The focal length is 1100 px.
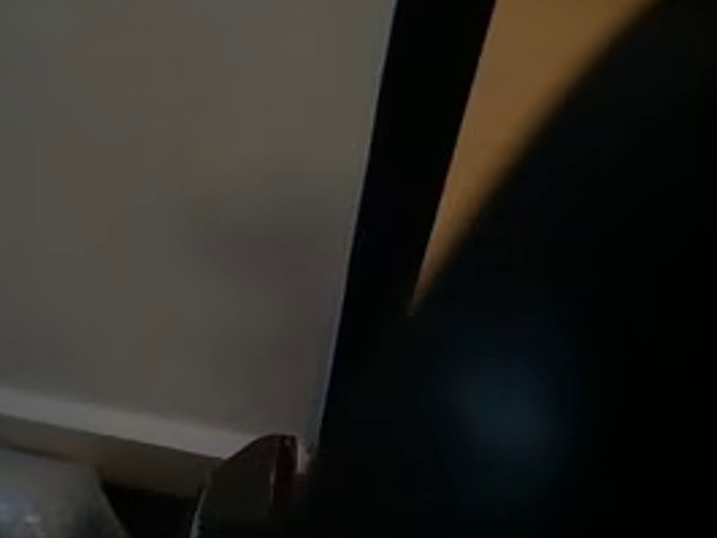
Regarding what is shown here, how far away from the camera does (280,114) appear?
16.34 inches

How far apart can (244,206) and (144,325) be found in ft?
0.412

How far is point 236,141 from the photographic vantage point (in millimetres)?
431

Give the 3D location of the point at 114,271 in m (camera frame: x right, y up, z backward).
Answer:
(-0.117, -0.002, -0.519)

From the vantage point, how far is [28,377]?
62.5 cm

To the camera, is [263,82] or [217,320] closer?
[263,82]

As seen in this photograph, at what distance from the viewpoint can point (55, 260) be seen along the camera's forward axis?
1.696 feet

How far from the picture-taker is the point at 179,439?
25.58 inches

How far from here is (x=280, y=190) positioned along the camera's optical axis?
45.1 centimetres

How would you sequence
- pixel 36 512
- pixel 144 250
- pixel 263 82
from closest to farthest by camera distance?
pixel 263 82
pixel 144 250
pixel 36 512

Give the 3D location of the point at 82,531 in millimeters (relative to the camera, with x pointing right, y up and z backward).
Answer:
(-164, -155, -639)

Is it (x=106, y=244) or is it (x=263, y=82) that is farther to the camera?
(x=106, y=244)

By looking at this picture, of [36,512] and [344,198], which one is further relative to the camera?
[36,512]

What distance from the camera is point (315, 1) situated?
36.8cm

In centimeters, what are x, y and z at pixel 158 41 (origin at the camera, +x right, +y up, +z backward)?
(-7.3, 8.2, -39.3)

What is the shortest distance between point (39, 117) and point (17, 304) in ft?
0.502

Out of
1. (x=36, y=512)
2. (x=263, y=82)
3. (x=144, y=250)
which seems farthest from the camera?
(x=36, y=512)

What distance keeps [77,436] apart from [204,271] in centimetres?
19.9

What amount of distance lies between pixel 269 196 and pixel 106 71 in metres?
0.086

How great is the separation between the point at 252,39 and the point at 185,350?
23.1 cm

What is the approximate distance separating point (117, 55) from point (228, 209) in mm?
91

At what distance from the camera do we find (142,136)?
1.429ft

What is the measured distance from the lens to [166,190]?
46.2 cm
